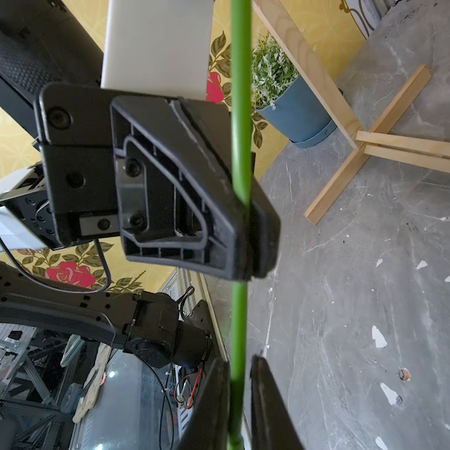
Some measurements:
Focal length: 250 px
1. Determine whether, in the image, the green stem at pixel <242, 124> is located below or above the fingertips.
above
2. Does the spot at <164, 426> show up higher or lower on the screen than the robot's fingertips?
lower
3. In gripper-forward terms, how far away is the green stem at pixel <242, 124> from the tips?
1.2cm
